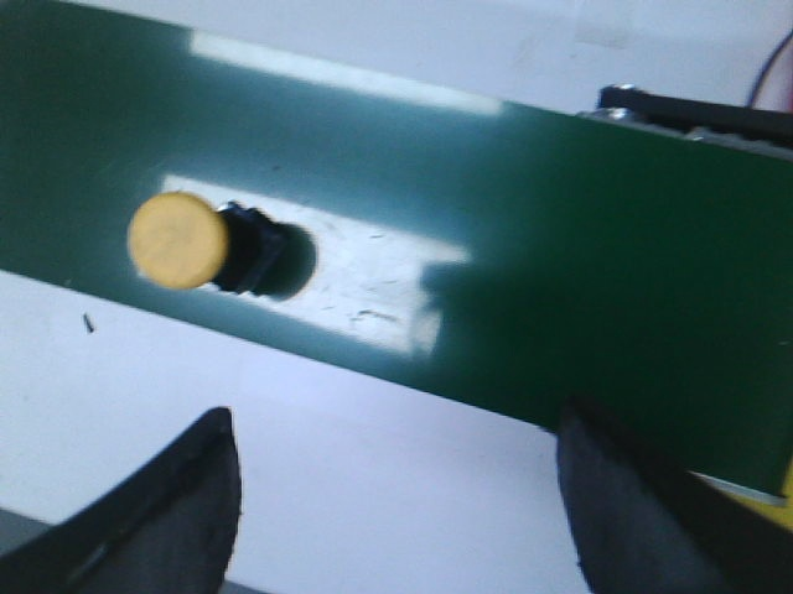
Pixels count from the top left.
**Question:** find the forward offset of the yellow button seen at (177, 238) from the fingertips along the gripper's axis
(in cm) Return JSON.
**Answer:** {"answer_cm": 12.2}

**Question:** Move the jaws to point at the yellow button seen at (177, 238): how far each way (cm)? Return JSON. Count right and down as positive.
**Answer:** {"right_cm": -8.4, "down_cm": -0.6}

